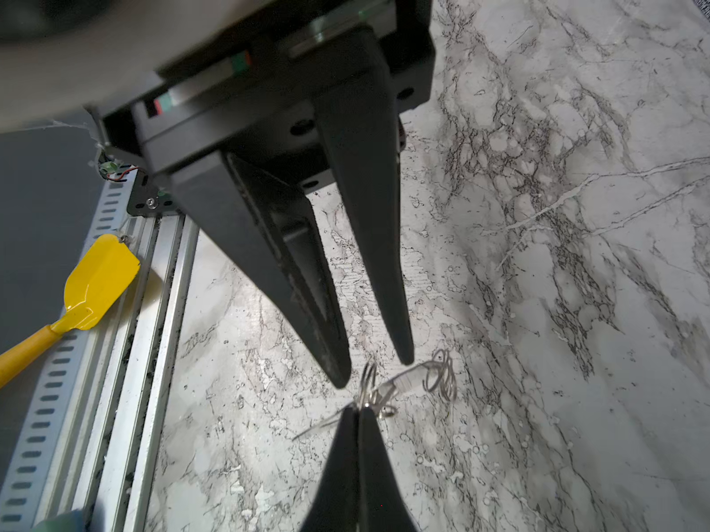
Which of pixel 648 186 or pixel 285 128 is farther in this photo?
pixel 648 186

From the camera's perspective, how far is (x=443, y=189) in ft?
1.127

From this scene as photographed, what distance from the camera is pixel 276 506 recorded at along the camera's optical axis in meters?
0.251

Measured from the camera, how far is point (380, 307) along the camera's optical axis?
92 mm

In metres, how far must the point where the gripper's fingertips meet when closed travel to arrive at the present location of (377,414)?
0.189

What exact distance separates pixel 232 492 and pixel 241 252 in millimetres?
256

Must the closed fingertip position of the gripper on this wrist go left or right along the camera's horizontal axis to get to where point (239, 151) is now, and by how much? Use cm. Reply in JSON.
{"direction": "left", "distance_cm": 3.4}

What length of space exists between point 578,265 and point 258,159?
331 mm

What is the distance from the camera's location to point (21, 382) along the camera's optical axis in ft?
0.997

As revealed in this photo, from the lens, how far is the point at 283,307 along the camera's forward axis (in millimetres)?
94

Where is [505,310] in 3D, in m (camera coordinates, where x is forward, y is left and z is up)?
(0.289, -0.146, -0.040)

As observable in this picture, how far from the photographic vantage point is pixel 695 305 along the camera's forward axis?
27.6 cm

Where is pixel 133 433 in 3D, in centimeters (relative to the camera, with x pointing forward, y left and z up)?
(28.0, 20.2, -14.2)

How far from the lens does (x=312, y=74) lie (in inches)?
2.86

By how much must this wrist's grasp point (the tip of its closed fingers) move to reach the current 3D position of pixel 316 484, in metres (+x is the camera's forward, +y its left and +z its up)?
(0.157, 0.033, -0.122)

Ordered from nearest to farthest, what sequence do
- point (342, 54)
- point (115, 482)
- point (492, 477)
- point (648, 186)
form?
point (342, 54) < point (492, 477) < point (115, 482) < point (648, 186)

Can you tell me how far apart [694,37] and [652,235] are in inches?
13.00

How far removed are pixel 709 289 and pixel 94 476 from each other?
23.09 inches

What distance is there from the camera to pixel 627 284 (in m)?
0.288

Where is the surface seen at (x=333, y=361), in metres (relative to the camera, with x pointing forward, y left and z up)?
(0.100, 0.007, -0.029)

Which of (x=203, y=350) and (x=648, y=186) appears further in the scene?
(x=648, y=186)

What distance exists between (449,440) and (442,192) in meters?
0.236

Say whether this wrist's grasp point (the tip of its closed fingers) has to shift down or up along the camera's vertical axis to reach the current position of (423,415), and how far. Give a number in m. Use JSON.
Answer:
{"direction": "down", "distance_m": 0.075}

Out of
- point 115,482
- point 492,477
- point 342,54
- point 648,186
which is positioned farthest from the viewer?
point 648,186

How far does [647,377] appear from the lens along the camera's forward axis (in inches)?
10.20

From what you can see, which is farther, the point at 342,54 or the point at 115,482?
the point at 115,482

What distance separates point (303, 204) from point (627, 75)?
51.0cm
